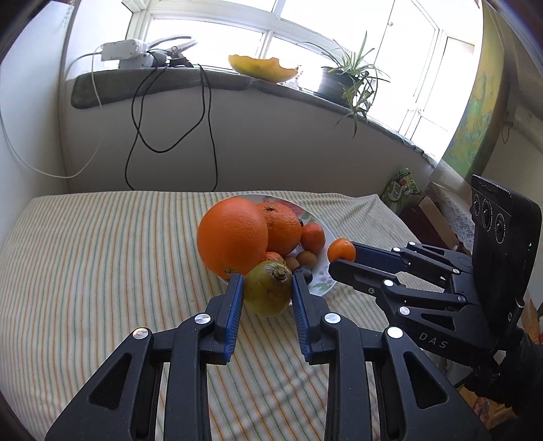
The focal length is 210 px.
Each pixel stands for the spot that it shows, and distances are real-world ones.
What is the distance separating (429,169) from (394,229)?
0.822 metres

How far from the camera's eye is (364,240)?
36.0 cm

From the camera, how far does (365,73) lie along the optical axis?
0.409 m

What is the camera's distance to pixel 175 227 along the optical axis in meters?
0.259

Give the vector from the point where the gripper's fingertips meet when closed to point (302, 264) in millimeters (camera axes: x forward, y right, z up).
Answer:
(115, 42, -12)

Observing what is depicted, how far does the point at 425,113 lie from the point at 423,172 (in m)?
1.090

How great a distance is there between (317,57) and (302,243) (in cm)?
133.6

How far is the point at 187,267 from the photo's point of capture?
22.2cm

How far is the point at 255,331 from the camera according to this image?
0.187 m

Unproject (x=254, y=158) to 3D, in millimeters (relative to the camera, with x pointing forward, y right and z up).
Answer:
(538, -35, 180)

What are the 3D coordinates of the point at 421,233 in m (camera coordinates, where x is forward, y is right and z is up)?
(0.719, 0.665, -0.037)

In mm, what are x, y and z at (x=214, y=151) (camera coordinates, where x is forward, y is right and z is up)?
(484, -131, 184)

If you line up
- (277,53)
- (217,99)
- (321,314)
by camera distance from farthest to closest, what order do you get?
(277,53), (217,99), (321,314)

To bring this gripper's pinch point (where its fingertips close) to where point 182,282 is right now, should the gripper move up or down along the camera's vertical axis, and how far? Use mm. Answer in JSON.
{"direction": "down", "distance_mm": 27}

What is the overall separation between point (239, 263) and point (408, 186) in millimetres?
870

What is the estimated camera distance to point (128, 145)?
37.5 centimetres

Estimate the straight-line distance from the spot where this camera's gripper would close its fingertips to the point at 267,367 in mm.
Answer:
99

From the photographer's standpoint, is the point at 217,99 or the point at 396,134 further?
the point at 396,134

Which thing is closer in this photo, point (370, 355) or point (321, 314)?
point (370, 355)

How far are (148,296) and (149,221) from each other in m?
0.113

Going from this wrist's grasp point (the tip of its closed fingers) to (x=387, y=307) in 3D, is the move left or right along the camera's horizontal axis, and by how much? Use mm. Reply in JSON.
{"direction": "right", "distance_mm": 76}

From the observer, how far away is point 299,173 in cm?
62.5

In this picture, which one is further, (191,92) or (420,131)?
(420,131)

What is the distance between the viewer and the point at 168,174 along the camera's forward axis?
471mm

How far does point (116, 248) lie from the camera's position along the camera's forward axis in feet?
0.672

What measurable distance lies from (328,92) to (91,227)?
672 mm

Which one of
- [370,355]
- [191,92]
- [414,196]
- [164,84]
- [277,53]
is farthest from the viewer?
[277,53]
